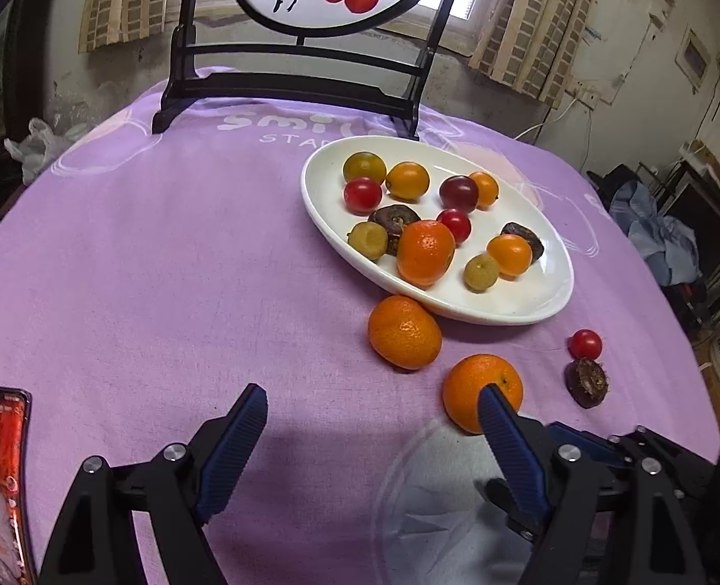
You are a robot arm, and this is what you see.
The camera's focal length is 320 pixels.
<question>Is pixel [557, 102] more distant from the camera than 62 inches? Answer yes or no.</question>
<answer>no</answer>
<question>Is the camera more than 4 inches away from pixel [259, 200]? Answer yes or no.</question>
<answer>yes</answer>
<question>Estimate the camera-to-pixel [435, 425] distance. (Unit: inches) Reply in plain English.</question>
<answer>About 6.4 inches from the camera.</answer>
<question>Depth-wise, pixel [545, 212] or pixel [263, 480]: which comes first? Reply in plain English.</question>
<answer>That's pixel [263, 480].</answer>
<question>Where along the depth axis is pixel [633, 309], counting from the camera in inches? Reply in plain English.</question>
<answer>Close to 11.3 inches.</answer>
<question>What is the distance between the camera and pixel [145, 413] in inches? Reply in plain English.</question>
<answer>Around 5.0 inches.</answer>
